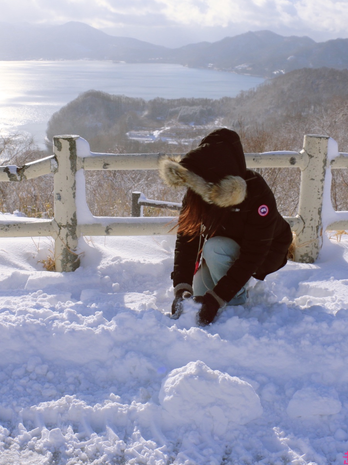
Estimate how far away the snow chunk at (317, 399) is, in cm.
236.5
